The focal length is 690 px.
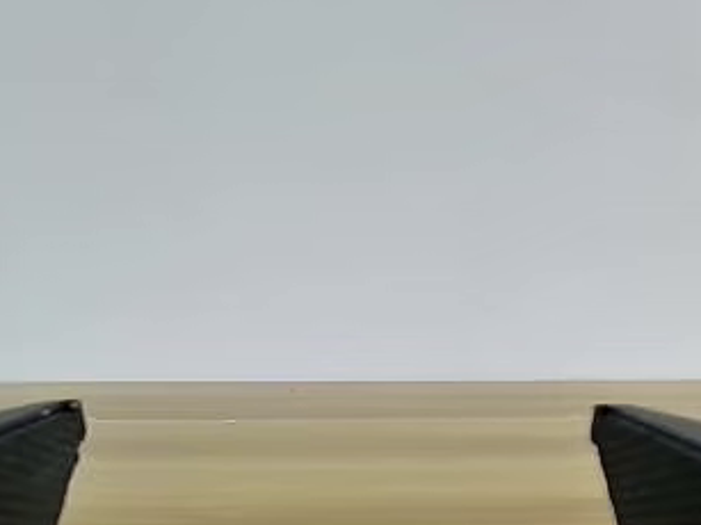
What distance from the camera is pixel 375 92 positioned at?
0.588 m

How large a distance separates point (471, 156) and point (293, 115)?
153 millimetres

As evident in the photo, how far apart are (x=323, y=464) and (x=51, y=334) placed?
11.93 inches

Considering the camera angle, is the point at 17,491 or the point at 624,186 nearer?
the point at 17,491

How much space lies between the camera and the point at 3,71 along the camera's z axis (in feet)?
1.882

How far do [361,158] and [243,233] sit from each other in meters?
0.119

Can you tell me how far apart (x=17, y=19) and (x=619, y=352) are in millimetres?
579

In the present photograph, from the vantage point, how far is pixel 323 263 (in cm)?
60.0

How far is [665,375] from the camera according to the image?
62.0 centimetres

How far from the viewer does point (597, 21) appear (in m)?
0.593

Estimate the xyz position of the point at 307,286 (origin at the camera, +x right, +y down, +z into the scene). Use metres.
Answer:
(-0.038, 0.022, 0.601)

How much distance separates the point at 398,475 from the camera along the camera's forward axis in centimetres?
41.3

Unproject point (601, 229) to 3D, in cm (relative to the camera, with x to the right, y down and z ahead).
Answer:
(21.5, -2.7, 60.7)

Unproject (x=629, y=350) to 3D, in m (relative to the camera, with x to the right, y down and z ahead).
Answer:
(0.248, 0.080, 0.620)

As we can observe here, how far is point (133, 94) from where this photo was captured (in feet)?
1.904

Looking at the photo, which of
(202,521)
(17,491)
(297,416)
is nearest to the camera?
(17,491)

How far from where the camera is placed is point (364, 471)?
16.59 inches

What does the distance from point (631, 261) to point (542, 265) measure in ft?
0.252

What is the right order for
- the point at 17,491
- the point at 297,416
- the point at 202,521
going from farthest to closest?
the point at 297,416 > the point at 202,521 > the point at 17,491

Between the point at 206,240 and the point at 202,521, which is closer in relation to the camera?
the point at 202,521

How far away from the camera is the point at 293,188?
1.945 feet

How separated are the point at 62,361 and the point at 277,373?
0.624ft
